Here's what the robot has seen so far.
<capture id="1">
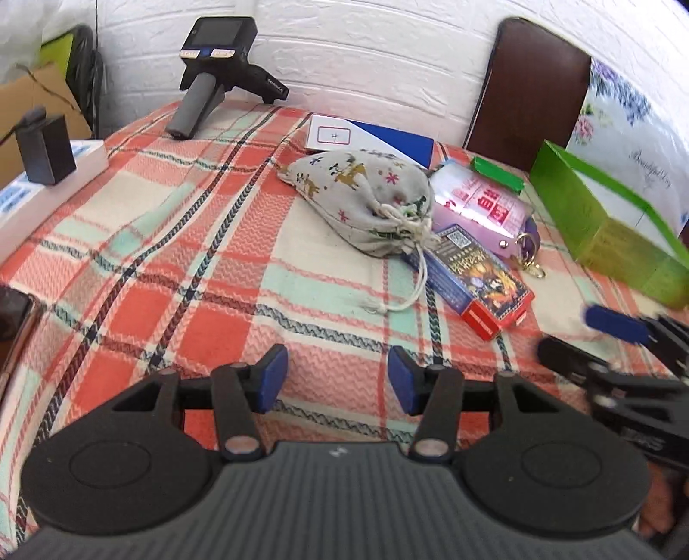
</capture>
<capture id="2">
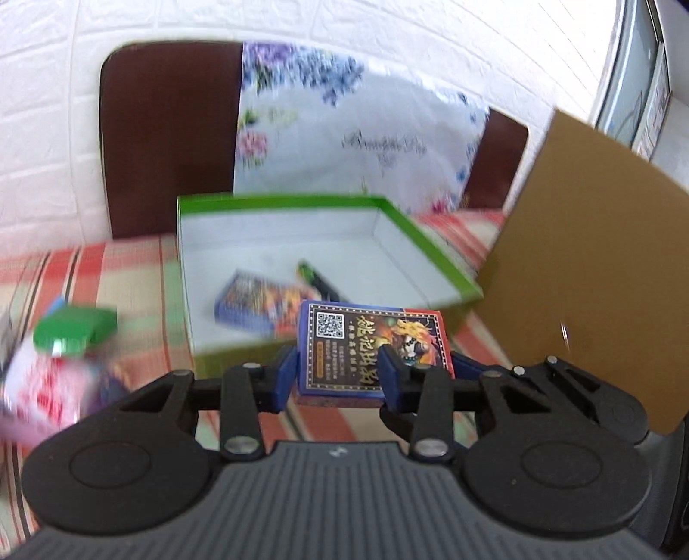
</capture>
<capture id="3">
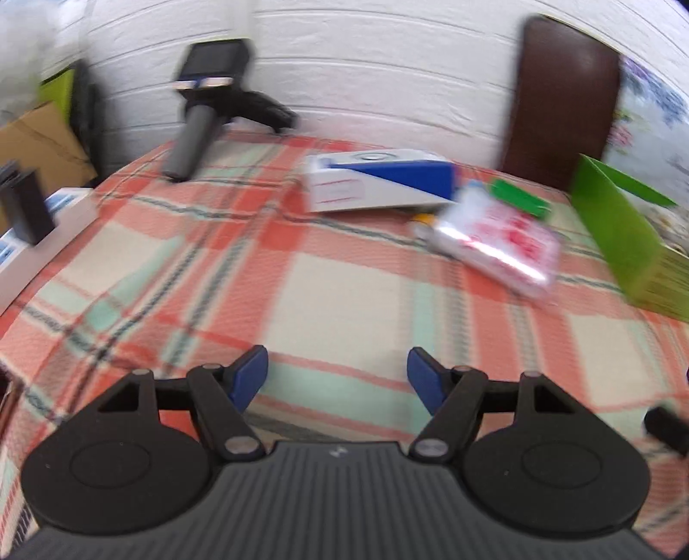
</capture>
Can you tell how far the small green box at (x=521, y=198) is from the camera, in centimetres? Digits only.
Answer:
22.6
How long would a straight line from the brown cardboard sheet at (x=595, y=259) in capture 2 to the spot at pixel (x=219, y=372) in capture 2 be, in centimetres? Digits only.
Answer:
33.5
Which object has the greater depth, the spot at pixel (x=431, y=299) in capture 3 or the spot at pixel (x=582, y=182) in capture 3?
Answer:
spot at pixel (x=582, y=182) in capture 3
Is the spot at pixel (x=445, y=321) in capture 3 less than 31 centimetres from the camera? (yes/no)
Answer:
yes
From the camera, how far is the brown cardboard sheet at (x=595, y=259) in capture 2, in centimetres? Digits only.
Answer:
23.0
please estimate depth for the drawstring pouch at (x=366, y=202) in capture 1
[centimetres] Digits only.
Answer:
19.9
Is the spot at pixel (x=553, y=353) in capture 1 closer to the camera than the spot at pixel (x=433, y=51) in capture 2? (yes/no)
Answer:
yes
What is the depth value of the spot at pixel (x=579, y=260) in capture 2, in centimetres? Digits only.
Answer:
24.6
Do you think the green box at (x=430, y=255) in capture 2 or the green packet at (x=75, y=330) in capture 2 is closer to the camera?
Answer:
green packet
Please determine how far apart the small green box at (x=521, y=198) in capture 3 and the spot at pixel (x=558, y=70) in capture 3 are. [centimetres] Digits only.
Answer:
26.1
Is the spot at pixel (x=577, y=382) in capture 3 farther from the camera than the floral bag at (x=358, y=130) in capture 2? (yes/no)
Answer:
no
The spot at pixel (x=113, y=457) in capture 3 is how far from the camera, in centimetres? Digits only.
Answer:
4.7
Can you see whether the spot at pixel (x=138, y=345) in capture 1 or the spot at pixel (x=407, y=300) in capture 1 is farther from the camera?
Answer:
spot at pixel (x=407, y=300) in capture 1
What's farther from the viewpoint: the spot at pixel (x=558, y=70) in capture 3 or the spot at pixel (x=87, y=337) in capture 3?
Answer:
spot at pixel (x=558, y=70) in capture 3
